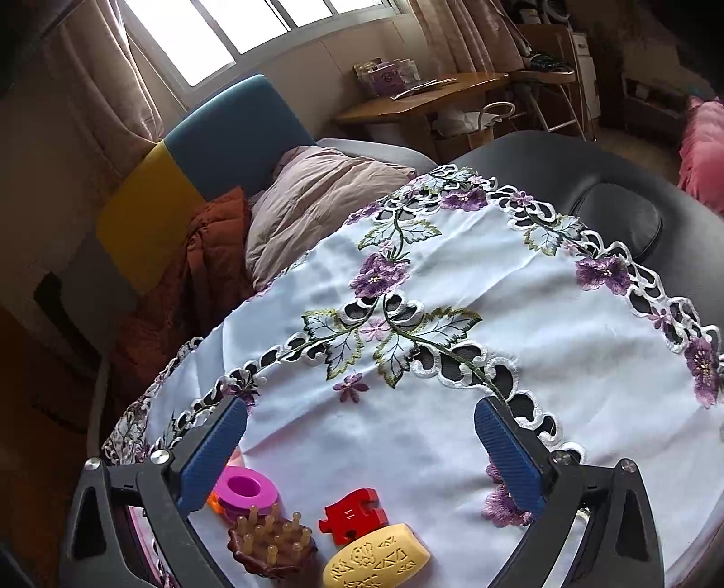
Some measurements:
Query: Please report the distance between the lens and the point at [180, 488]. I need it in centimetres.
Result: Approx. 5.5 centimeters.
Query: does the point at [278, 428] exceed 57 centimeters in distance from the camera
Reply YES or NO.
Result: NO.
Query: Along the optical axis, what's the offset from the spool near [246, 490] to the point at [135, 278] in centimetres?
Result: Approx. 49.4 centimeters.
